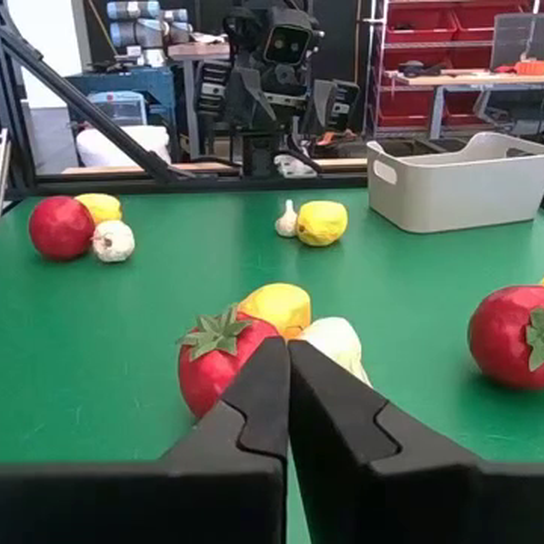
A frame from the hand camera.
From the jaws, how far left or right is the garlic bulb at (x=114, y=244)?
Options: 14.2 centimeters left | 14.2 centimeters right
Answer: 14.2 centimeters left
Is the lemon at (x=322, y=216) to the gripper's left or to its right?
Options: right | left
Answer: right
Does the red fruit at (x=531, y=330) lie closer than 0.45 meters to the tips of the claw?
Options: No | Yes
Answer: Yes
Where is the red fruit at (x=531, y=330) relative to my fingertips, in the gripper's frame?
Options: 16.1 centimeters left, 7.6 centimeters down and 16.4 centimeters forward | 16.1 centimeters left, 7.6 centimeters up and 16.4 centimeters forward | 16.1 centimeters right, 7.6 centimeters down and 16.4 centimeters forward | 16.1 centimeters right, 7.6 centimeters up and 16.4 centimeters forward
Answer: 16.1 centimeters right, 7.6 centimeters down and 16.4 centimeters forward
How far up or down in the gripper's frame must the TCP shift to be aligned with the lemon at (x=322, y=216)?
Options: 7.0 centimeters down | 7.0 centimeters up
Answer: 7.0 centimeters down
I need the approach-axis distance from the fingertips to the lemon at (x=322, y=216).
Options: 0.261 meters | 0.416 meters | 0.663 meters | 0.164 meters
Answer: 0.416 meters
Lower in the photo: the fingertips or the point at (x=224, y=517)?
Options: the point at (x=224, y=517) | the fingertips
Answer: the point at (x=224, y=517)
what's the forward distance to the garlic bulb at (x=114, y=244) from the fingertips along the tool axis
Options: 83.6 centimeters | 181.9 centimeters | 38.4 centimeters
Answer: 38.4 centimeters
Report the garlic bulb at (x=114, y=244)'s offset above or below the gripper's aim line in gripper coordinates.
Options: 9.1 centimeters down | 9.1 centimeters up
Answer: 9.1 centimeters down
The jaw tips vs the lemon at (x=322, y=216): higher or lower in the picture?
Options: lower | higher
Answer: lower
